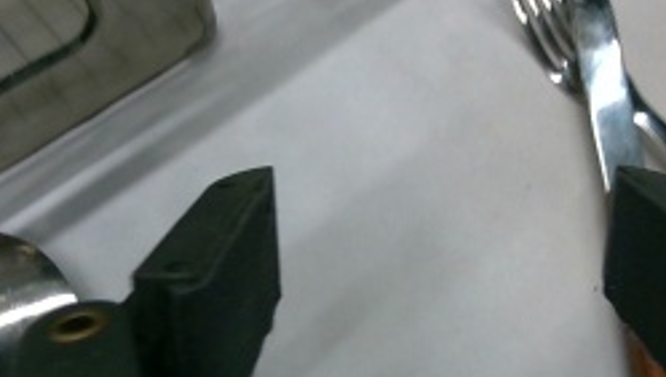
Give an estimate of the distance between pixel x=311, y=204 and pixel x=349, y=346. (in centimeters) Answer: approx 4.0 centimeters
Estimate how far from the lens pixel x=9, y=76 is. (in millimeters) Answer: Somewhere near 140 millimeters.
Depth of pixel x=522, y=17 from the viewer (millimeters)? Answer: Around 194 millimeters.
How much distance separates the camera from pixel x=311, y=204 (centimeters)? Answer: Its depth is about 16.7 centimeters.
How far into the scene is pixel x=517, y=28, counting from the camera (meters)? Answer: Its depth is about 0.195 meters.
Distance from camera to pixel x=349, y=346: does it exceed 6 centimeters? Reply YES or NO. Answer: YES
